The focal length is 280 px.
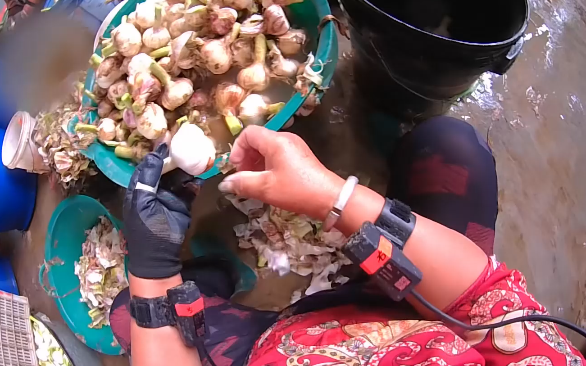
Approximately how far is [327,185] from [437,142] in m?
0.139

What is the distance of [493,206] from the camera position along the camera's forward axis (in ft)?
0.848

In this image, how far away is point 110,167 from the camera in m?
0.432

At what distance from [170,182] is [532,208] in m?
0.903

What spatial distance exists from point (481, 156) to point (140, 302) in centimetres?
40.9

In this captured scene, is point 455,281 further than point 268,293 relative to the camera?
No

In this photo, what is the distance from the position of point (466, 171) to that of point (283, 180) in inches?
7.57

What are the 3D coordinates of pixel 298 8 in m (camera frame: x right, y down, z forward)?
(0.012, -0.312, 0.423)

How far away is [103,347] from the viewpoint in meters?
0.669

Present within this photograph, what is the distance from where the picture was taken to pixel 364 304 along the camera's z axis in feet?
0.997

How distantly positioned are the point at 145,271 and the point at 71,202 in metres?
0.784

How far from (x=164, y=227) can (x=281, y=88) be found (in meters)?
0.297

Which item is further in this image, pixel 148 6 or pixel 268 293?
pixel 268 293

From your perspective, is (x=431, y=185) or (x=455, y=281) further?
(x=431, y=185)

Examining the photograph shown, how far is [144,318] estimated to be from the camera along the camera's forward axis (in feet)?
0.802

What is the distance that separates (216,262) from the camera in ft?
1.895

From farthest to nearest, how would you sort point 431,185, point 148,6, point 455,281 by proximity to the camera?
point 148,6, point 431,185, point 455,281

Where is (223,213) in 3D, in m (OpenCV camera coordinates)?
(-0.198, 0.087, 0.772)

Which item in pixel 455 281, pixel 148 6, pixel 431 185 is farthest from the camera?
pixel 148 6

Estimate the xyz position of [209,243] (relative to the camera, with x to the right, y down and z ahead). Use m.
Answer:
(-0.242, 0.175, 0.762)

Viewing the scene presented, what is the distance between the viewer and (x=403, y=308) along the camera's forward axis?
265 millimetres

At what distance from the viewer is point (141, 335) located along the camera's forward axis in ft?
0.792

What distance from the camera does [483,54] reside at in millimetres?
307
